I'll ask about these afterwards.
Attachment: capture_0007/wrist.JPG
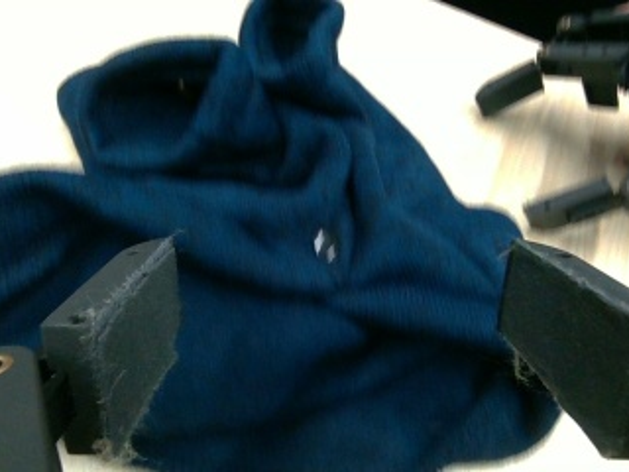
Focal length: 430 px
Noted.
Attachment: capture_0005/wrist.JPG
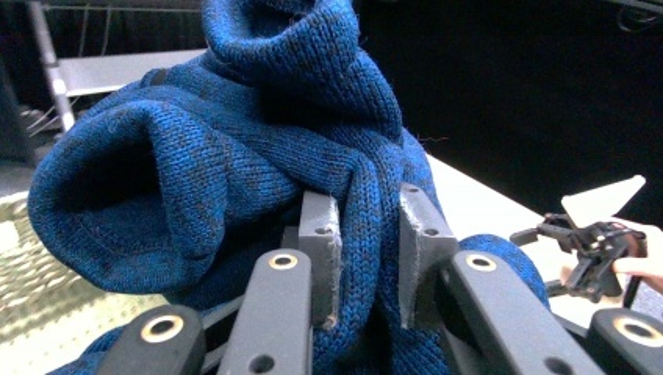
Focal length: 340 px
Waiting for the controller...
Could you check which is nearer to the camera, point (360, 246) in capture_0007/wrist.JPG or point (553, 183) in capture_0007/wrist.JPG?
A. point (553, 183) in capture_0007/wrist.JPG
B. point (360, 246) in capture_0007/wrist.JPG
B.
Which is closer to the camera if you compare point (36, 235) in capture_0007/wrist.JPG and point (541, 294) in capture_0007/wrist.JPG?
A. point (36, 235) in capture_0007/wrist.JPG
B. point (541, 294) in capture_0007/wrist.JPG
B.
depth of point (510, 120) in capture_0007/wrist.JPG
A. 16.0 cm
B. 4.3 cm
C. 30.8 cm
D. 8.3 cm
C.
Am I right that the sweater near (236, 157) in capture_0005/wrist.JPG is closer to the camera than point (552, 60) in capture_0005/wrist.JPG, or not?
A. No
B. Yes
B.
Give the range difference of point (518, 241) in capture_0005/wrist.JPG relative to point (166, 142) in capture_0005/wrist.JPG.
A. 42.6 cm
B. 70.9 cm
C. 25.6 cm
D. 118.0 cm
A.
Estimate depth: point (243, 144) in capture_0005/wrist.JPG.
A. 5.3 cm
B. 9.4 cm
B.
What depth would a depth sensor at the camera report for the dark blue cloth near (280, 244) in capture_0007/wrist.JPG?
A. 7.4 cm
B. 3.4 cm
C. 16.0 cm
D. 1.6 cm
C.
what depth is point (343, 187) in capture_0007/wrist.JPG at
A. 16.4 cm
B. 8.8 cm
A.
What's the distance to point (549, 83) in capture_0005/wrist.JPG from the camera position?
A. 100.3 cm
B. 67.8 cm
A.
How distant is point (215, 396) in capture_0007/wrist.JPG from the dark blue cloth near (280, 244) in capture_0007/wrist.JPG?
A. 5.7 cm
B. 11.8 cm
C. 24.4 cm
A.
